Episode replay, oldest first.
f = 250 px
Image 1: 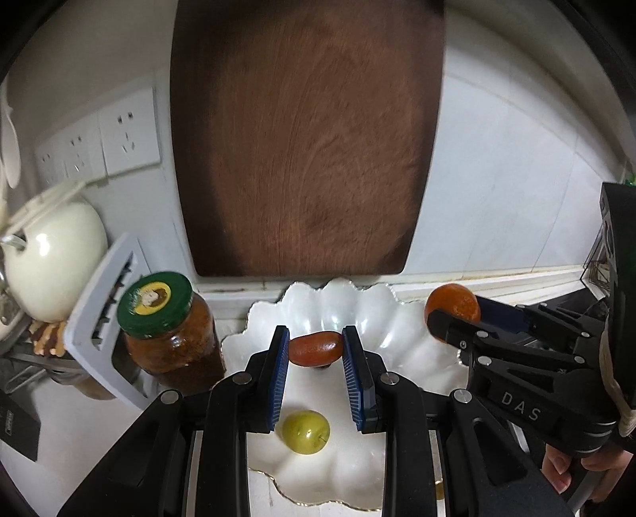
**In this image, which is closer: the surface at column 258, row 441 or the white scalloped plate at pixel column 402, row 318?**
The surface at column 258, row 441 is closest.

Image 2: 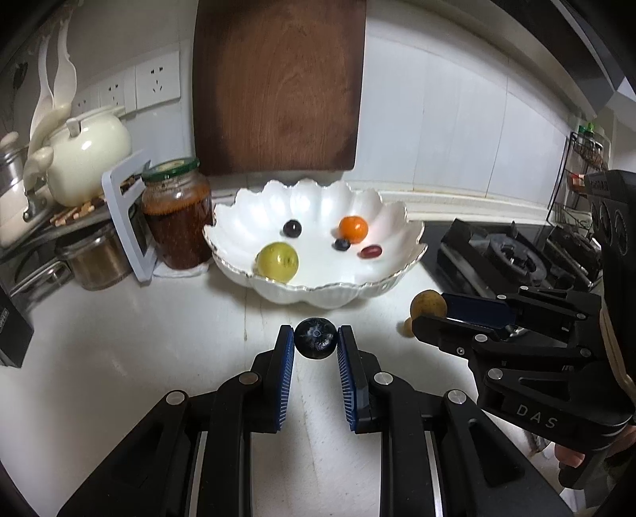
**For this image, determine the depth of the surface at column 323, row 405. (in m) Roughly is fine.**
0.19 meters.

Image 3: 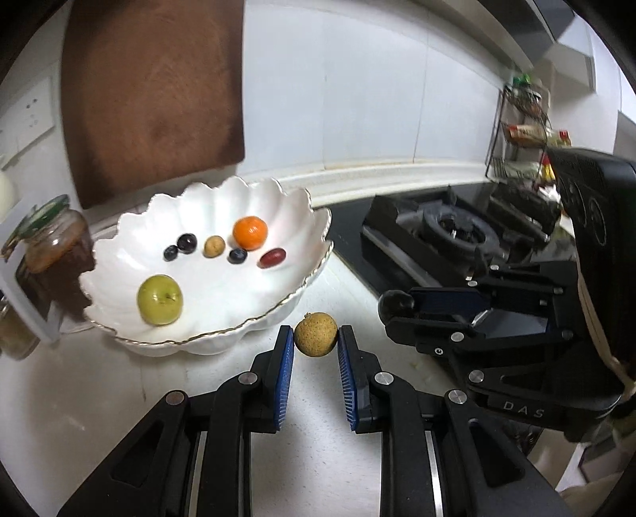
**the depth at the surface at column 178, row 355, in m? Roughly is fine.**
Estimated at 0.20 meters.

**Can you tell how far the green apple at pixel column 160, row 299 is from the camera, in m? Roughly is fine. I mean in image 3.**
That's 0.19 meters.

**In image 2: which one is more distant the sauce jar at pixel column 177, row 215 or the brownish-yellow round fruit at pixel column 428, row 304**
Probably the sauce jar.

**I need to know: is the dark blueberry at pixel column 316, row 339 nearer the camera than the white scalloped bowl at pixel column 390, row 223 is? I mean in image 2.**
yes

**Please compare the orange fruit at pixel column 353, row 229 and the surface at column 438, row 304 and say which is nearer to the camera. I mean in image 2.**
The nearer one is the surface at column 438, row 304.

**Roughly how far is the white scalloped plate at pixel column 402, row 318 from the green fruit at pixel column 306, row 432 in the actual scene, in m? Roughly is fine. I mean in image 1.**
About 0.20 meters, straight-line.

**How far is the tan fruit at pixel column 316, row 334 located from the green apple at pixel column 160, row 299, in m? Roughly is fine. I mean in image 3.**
Roughly 0.16 meters in a straight line.

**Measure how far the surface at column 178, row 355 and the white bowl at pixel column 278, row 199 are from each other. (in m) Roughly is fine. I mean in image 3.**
Looks like 0.23 meters.

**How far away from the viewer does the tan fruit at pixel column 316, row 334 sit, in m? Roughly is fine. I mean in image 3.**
Maybe 0.11 meters.

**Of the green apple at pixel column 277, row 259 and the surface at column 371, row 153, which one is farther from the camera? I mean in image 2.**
The surface at column 371, row 153, by depth.

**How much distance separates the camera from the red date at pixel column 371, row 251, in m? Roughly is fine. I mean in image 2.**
About 0.33 meters from the camera.

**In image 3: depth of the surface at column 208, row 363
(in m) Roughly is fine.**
Maybe 0.19 meters.

